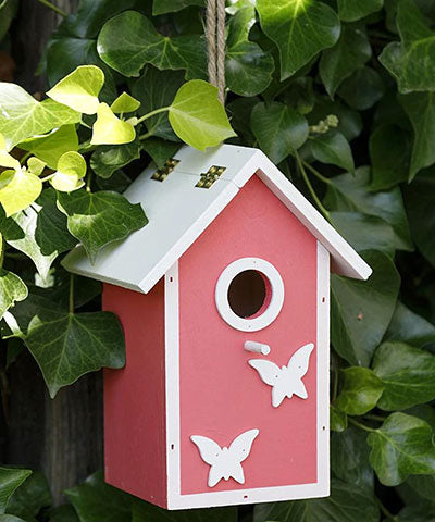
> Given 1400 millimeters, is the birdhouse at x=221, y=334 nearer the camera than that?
yes
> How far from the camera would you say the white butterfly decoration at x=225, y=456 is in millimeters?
996
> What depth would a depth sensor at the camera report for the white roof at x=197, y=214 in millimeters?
970
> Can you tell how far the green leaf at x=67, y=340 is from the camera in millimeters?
1032
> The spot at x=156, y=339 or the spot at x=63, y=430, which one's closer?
spot at x=156, y=339
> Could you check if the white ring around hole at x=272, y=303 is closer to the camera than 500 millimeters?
no
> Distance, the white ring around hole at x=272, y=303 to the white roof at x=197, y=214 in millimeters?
79
